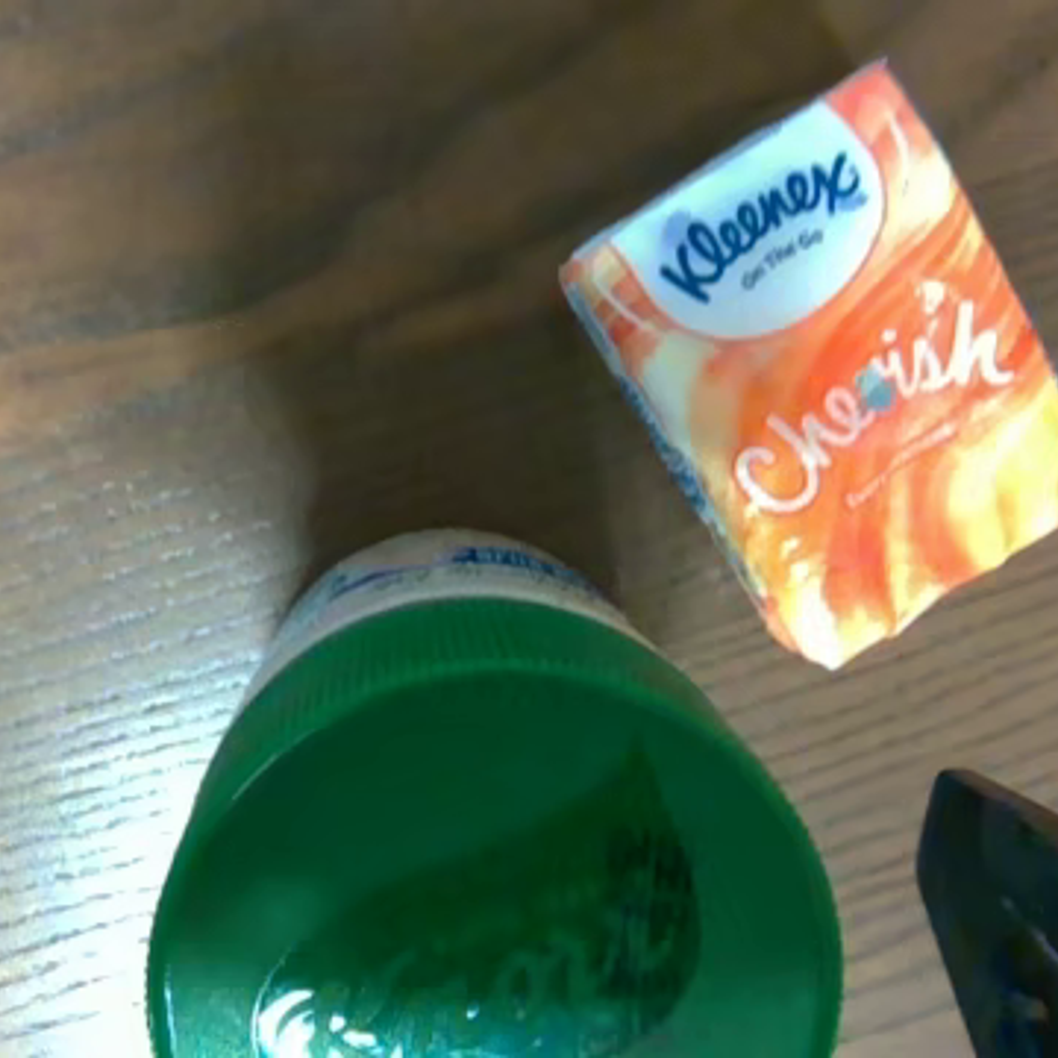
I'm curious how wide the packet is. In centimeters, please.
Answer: 5.3 cm
